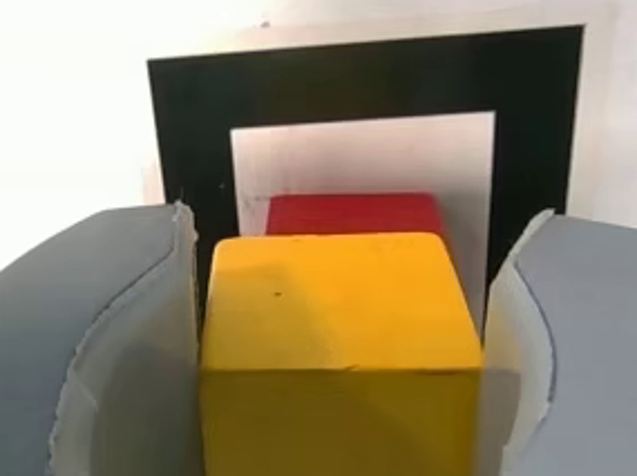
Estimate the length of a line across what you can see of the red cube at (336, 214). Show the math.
Real size: about 4.0 cm
Edges: (269, 214), (441, 214)
Size in pixels = 441 - 269 = 172 px
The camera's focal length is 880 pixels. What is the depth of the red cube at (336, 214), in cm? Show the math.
Depth = focal length * real size / size in pixels = 880 * 4.0 / 172 = 20.5 cm
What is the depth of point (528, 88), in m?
0.20
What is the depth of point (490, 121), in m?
0.20
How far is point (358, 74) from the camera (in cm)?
19.9
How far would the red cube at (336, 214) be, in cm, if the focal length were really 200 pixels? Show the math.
Depth = focal length * real size / size in pixels = 200 * 4.0 / 172 = 4.7 cm
